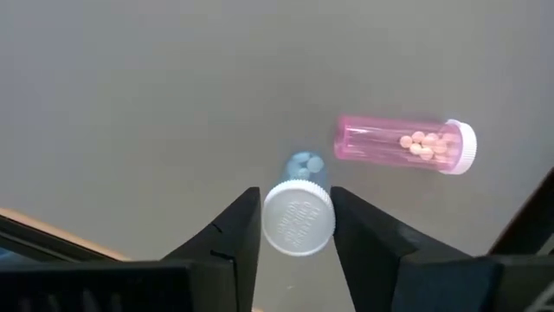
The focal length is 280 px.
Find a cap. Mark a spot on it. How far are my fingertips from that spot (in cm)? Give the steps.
Where the fingertips would meet: at (302, 202), depth: about 10.9 cm
Cap: at (297, 211), depth: about 9.2 cm
Ahead = object depth - fingertip depth = 9.2 - 10.9 = -1.7 cm
Right of the fingertips: about -0.3 cm
Down from the fingertips: about 0.0 cm
Straight-line distance = sqrt(ahead^2 + right^2 + down^2) = sqrt((-1.7)^2 + (-0.3)^2 + 0.0^2) = 1.7 cm
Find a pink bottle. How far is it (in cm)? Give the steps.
Pixel: (404, 143)
Edges: (334, 142), (476, 147)
Size in pixels = sqrt((476 - 334)^2 + (147 - 142)^2) = 142 px
True size: about 6.6 cm
Depth = focal length * true size / size in pixels = 280 * 6.6 / 142 = 13.0 cm
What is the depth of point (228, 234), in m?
0.070
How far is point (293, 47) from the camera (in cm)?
13.6
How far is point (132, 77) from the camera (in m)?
0.140
